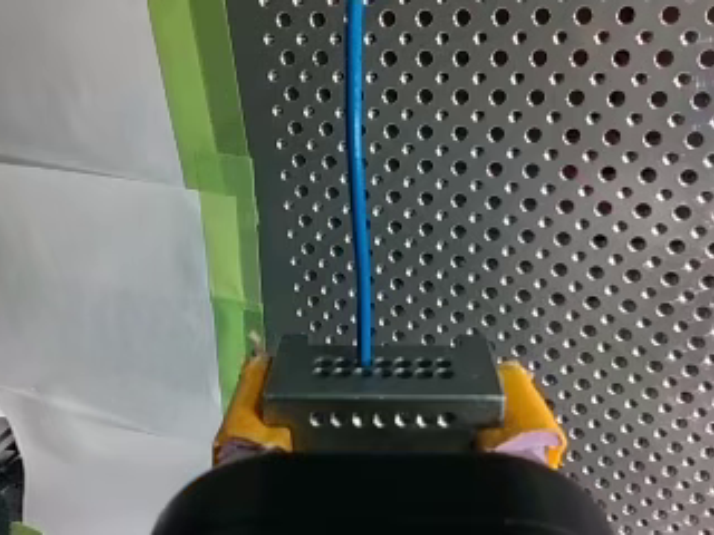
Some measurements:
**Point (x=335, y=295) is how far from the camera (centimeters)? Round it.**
45 centimeters

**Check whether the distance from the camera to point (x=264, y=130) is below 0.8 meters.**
yes

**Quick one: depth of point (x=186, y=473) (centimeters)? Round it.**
60 centimeters

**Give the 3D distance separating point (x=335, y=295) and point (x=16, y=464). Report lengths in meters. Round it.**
0.48 meters

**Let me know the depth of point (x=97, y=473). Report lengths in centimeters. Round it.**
65 centimeters

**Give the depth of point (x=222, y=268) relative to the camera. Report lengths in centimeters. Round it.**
47 centimeters

